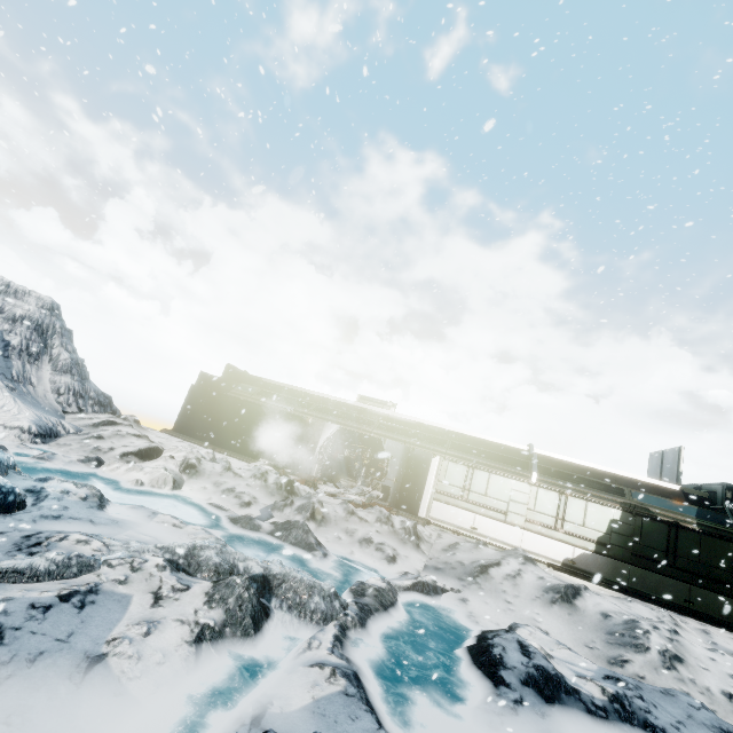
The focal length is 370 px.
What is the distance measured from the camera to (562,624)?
30.2 ft

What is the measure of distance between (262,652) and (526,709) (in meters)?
3.92

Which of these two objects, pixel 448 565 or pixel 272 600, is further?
pixel 448 565

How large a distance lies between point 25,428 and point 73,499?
21.8ft

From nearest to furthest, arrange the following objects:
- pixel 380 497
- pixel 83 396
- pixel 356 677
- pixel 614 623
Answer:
1. pixel 356 677
2. pixel 614 623
3. pixel 83 396
4. pixel 380 497

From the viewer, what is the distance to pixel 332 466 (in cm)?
2762

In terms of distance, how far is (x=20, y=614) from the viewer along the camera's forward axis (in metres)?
3.89

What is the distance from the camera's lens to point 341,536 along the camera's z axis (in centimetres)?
1142

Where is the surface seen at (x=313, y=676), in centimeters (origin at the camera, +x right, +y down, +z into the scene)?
(-66, 386, 456)

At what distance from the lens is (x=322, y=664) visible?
189 inches

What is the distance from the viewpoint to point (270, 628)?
18.2ft

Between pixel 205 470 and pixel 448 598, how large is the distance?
360 inches

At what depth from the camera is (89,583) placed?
4.76 meters

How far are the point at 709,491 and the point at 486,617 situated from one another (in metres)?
13.7

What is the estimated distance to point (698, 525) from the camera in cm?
1343

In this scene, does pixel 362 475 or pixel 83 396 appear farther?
pixel 362 475

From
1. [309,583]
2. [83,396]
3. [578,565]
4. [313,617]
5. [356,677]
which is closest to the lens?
[356,677]

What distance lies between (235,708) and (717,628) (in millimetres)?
16112

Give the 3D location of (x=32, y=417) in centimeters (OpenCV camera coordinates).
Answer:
(-1191, 182, 1307)

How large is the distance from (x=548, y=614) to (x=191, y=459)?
12.0 metres

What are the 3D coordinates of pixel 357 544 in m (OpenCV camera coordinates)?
(-0.26, 5.43, 11.18)

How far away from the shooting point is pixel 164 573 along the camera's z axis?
5.35 metres
